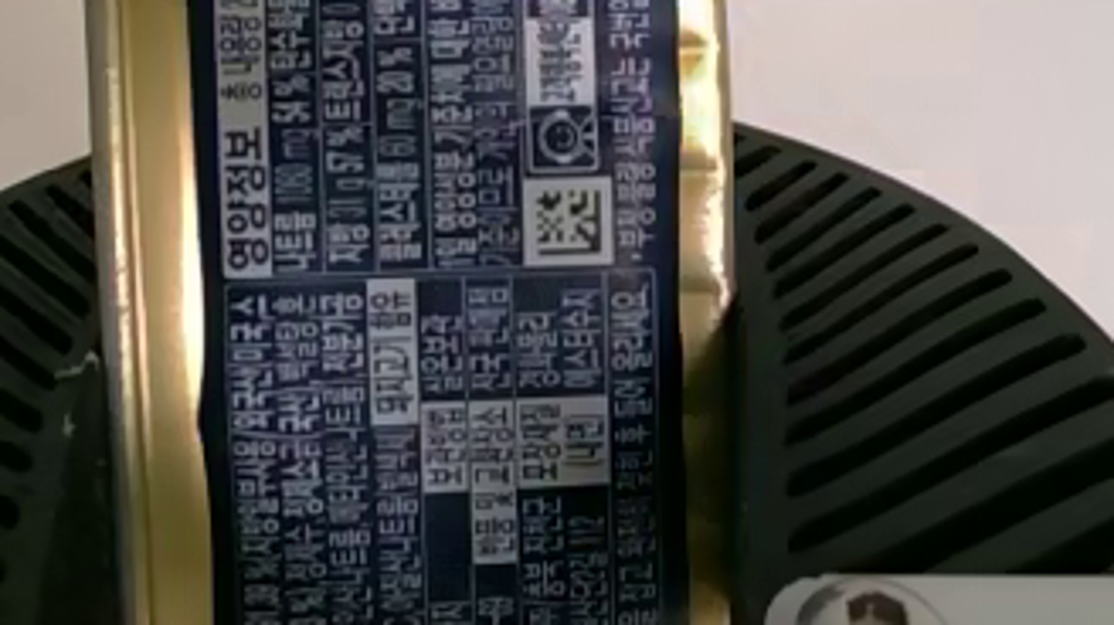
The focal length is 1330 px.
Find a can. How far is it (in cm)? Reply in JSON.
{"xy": [412, 110], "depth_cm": 10.0}
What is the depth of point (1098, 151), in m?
0.656
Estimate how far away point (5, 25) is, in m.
0.457
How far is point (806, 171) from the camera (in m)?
0.124
